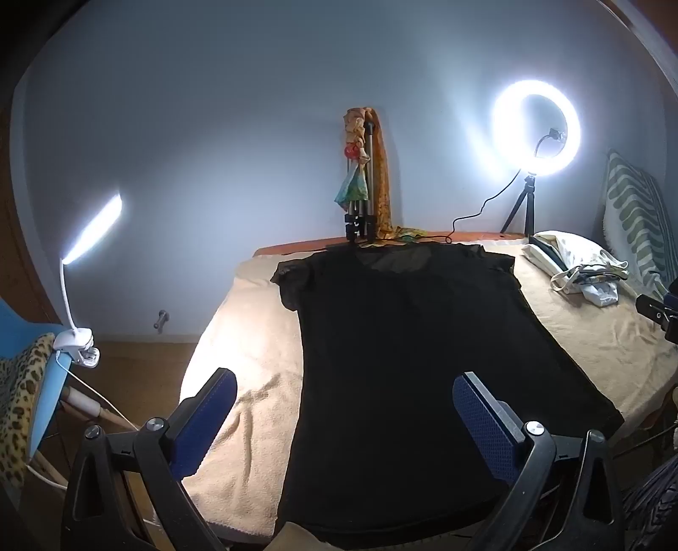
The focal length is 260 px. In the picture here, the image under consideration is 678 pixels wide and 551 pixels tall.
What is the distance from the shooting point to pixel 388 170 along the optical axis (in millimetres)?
597

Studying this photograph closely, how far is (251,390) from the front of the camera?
11.84 inches

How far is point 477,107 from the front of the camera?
1.570 ft

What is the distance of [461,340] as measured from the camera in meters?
0.338

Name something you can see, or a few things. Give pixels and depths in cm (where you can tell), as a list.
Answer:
- black t-shirt (398, 339): 35.2 cm
- beige towel (254, 348): 36.8 cm
- clip lamp (95, 229)

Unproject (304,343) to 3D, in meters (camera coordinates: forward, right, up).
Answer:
(0.364, -0.054, -0.071)

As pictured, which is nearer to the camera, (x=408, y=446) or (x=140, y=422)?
(x=408, y=446)

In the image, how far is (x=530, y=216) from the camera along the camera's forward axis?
22.34 inches

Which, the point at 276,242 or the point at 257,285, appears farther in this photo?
the point at 276,242

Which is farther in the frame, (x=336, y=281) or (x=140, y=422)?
(x=140, y=422)

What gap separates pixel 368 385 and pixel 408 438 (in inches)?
3.25

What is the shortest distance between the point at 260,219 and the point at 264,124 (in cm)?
25.8

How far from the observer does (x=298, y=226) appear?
681 mm

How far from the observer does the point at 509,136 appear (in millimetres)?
467

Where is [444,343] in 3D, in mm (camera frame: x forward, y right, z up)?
(338, 141, -68)

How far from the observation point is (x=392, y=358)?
1.069 ft

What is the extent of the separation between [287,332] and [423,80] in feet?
2.104

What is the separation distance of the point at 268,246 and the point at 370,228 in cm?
28.9
